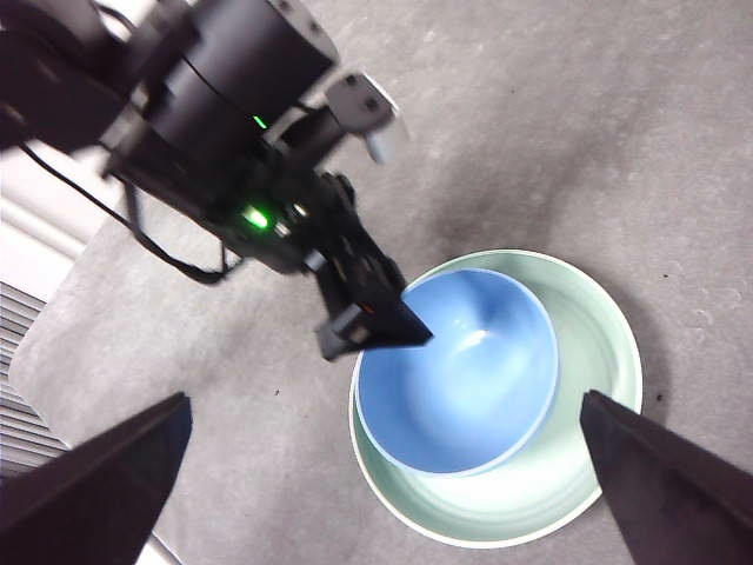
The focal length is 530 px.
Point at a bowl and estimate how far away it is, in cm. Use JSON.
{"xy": [459, 377], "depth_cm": 38.2}
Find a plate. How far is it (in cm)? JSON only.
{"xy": [562, 464], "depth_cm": 32.8}
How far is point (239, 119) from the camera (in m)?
0.235
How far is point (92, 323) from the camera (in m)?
0.674
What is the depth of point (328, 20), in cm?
74.6
